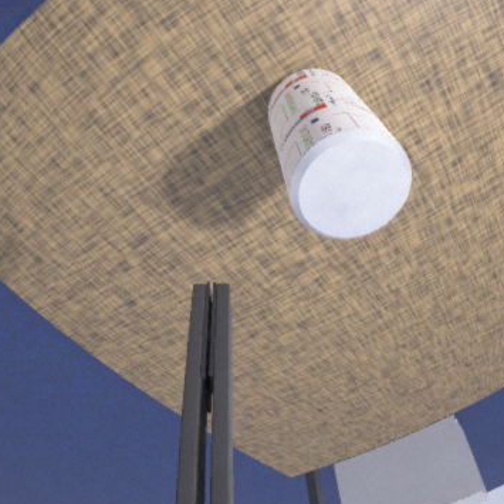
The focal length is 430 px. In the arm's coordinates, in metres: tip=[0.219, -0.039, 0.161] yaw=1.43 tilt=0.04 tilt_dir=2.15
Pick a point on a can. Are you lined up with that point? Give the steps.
Can: at (335, 156)
Where the gripper would land: (217, 96)
Error right in the picture ~ 0.058 m
Error up in the picture ~ 0.007 m, after correcting for the viewing angle (in raw pixels, the point is below the landing spot)
Picture right, in the arm's axes = (cos(yaw), sin(yaw)) = (cos(1.43), sin(1.43)) = (0.140, 0.990)
Picture up, in the arm's axes = (-sin(yaw), cos(yaw)) = (-0.990, 0.140)
Move = error right * picture right + error up * picture up = 0.058 * (0.140, 0.990) + 0.007 * (-0.990, 0.140) = (0.001, 0.058) m
Goal = tip + move = (0.219, -0.039) + (0.001, 0.058) = (0.220, 0.019) m
Length of the move = sqrt(0.001**2 + 0.058**2) = 0.058 m
Lined up (within 0.02 m)? 0.058 >= 0.02, so no
